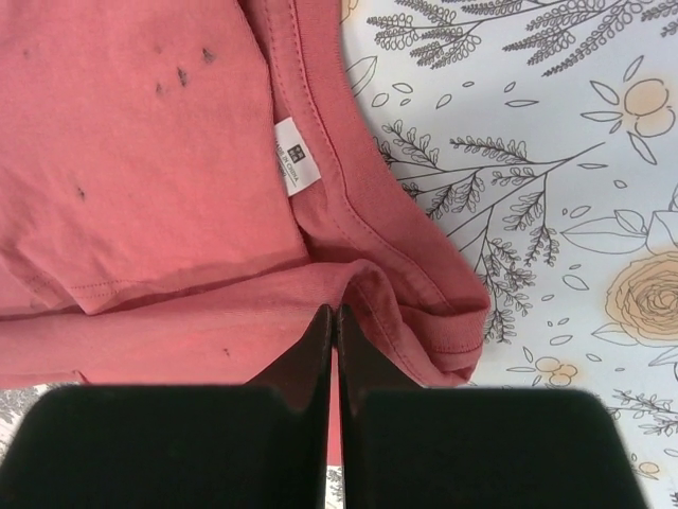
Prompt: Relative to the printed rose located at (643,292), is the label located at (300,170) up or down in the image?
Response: Up.

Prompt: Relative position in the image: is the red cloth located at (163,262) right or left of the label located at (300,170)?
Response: Left.

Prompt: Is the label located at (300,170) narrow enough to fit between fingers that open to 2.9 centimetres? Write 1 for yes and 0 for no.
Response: 1

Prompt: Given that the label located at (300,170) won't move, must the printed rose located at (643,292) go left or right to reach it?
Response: Left.

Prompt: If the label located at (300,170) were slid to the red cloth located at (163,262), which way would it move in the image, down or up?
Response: Down.

